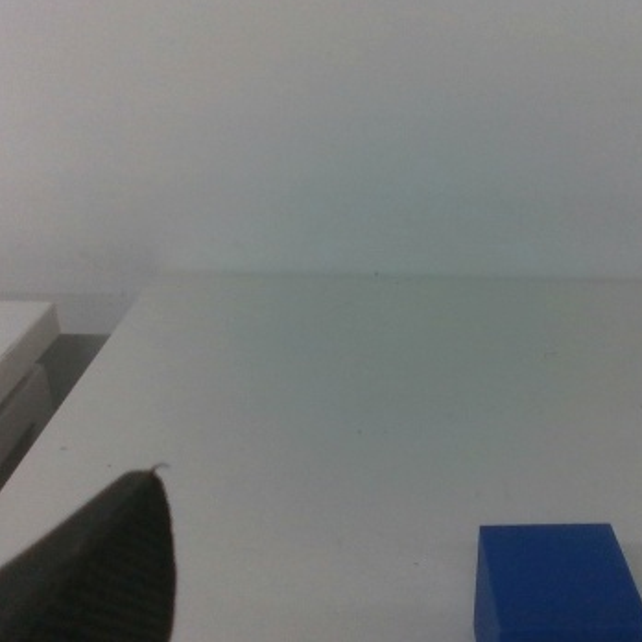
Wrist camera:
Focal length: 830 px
In the left-right direction, how far is the small deep-blue cube from the fingers? -> About 0.051 m right.
Approach-axis distance from fingertips to the small deep-blue cube, please. -> Approximately 0.135 m.
Using the camera on the wrist, should the hand be nudged up or down to point right at the small deep-blue cube? -> It's down.
